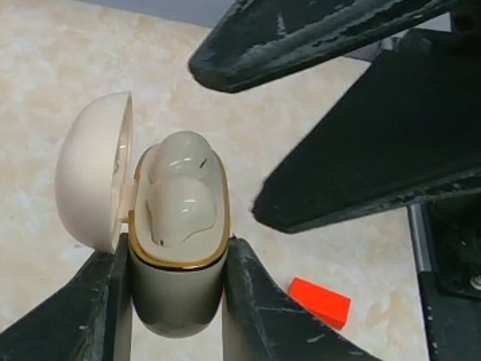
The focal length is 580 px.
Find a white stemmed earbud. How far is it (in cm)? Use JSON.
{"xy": [183, 158], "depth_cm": 13.4}
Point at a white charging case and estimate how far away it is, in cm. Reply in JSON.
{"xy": [100, 195], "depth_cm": 11.9}
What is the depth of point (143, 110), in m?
0.627
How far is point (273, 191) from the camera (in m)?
0.140
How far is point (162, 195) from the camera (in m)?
0.126
